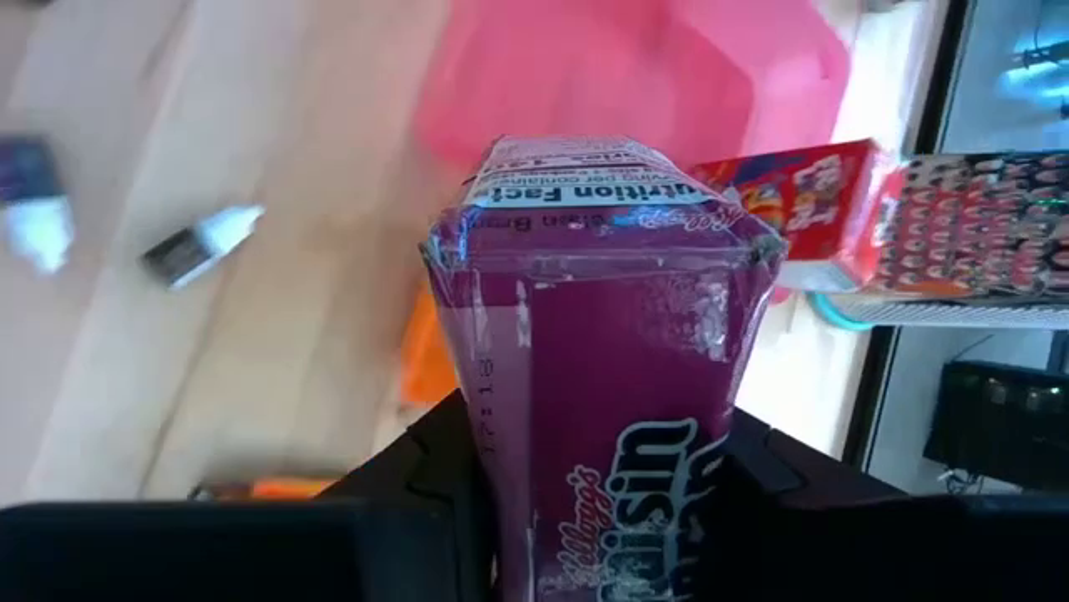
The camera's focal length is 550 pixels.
Prompt: What is the longest dimension of the small bottle located at (202, 243)? Round it.
Response: 2 in

Prompt: How far off is the purple cardboard Raisin Bran box located at (603, 268) from whoever took this picture? Round it.
Response: 2 in

Prompt: how far is it the red box located at (822, 191) to the small bottle located at (202, 243)
Round it.
Response: 12 in

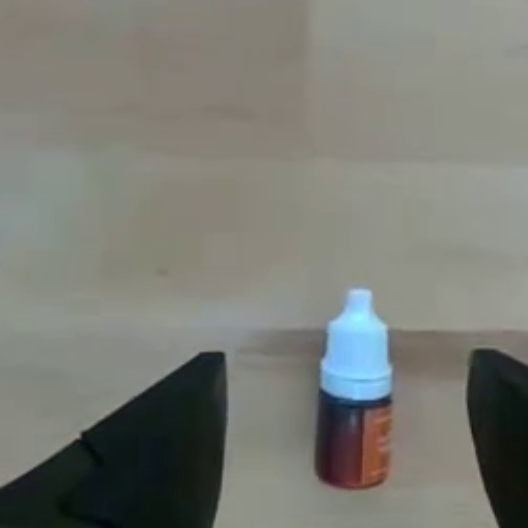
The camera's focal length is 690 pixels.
Prompt: What is the longest dimension of the small orange bottle located at (355, 367)? Round it.
Response: 2 in

Prompt: How far off is the small orange bottle located at (355, 367) from whoever took this picture? Round it.
Response: 7 in

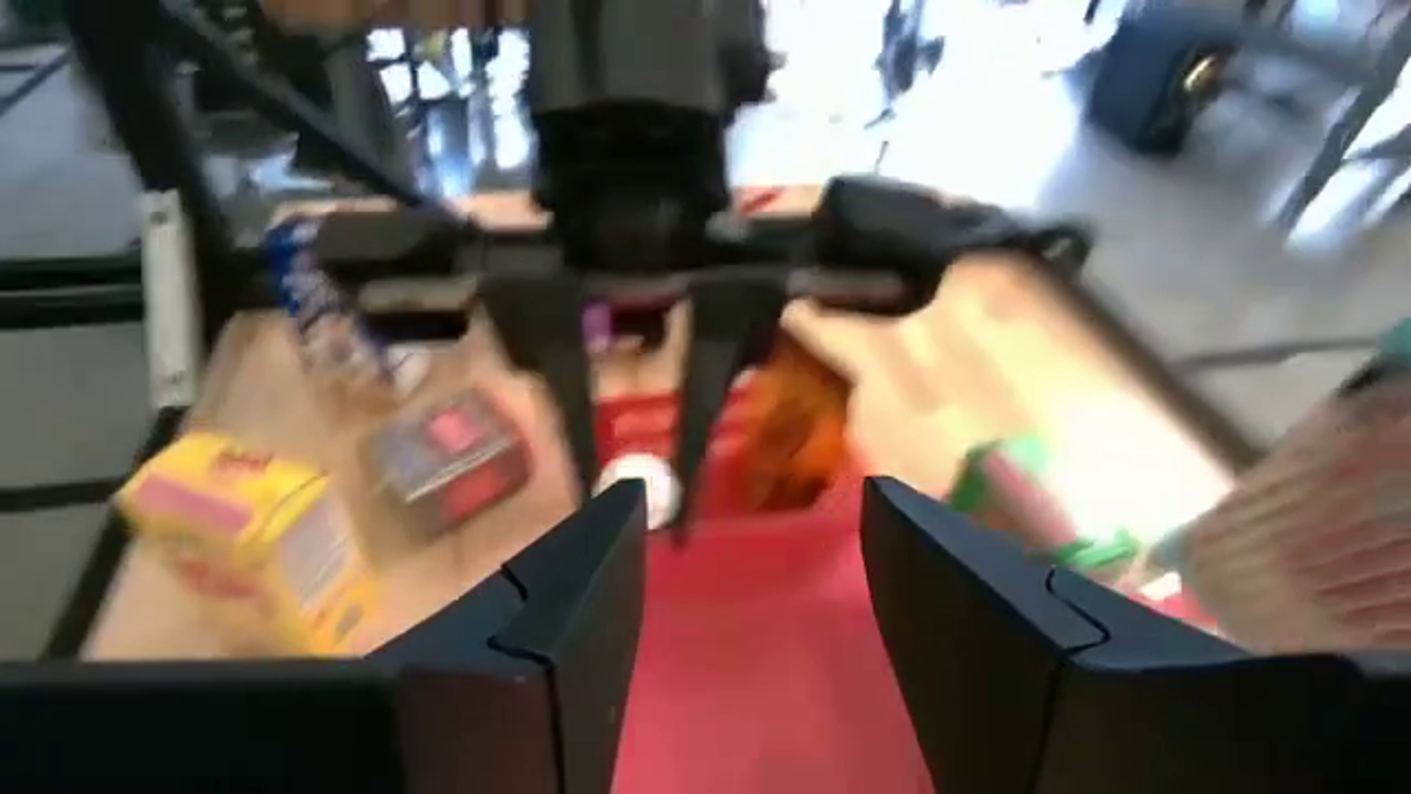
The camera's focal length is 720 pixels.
Prompt: How far off is the yellow box located at (232, 508) from whoever took this picture? Round it.
Response: 11 in

